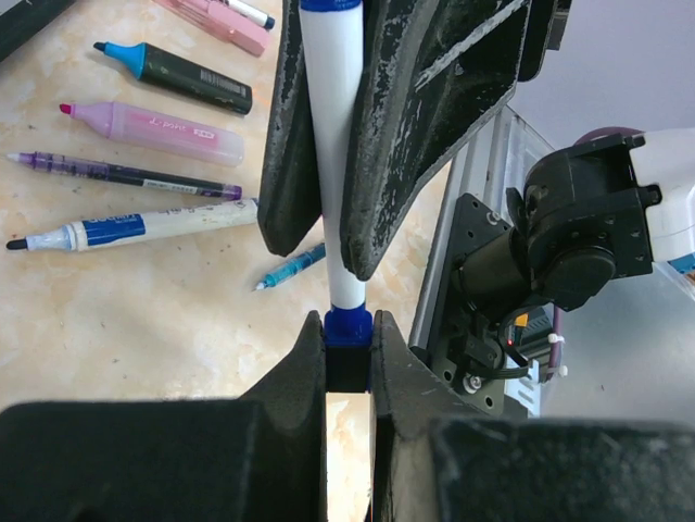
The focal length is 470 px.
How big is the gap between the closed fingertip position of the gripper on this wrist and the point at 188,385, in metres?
0.127

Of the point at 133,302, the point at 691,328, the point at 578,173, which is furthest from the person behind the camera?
the point at 691,328

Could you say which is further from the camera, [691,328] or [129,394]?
[691,328]

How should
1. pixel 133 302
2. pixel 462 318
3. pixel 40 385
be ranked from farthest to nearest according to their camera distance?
pixel 462 318 > pixel 133 302 > pixel 40 385

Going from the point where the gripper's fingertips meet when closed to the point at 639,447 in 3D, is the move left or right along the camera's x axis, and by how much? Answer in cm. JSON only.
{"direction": "right", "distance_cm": 1.8}

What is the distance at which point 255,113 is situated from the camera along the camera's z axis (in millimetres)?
343

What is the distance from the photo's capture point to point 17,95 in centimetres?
25.0

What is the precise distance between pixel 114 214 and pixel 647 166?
0.977ft

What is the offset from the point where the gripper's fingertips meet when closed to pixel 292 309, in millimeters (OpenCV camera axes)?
(-36, 10, 141)

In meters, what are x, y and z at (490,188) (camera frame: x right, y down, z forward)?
(0.146, -0.074, 0.478)

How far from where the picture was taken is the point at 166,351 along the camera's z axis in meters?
0.237

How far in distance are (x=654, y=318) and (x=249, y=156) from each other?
0.525m

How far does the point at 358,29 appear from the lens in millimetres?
78

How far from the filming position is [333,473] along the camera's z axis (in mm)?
259

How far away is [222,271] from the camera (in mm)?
274

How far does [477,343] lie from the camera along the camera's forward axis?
13.65 inches

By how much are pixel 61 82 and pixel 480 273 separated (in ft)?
0.977

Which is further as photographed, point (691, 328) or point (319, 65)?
point (691, 328)

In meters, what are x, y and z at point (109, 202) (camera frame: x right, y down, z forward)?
(-0.128, -0.031, 0.253)

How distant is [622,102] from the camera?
0.552 meters

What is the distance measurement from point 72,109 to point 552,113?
1.759ft

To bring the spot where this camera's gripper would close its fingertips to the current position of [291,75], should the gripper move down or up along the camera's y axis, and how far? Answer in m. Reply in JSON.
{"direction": "up", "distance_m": 0.053}

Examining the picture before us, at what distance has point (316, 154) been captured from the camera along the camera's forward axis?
0.091 meters

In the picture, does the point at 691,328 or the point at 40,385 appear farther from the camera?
the point at 691,328

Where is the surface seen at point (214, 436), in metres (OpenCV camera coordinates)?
(-0.009, 0.012, 0.033)

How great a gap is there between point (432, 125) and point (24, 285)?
201mm

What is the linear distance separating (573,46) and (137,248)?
0.514 metres
